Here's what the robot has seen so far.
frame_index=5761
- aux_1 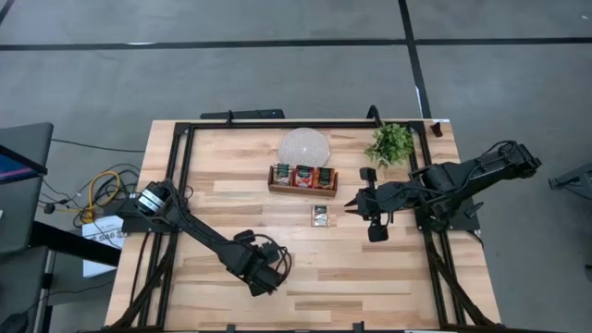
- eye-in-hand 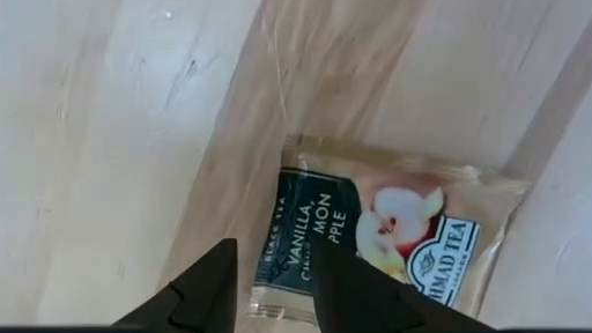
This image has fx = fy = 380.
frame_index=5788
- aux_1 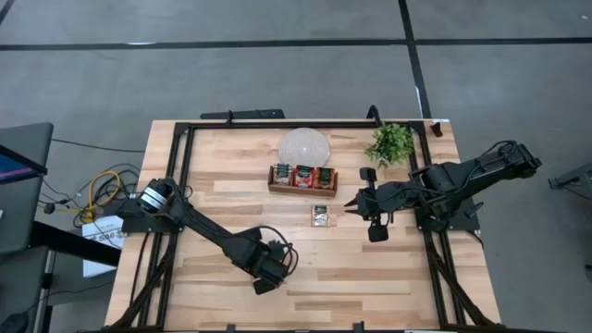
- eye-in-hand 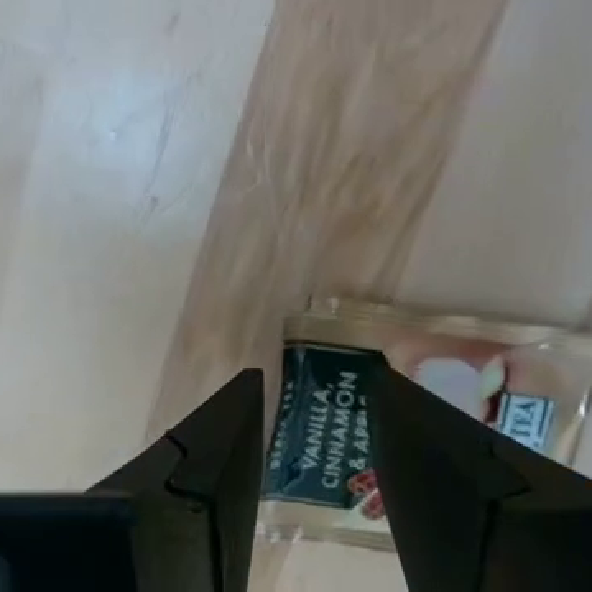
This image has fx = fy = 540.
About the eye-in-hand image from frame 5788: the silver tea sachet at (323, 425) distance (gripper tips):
0.9 inches
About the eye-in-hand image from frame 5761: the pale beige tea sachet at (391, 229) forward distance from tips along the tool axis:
0.6 inches
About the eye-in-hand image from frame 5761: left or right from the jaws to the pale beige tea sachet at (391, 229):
right
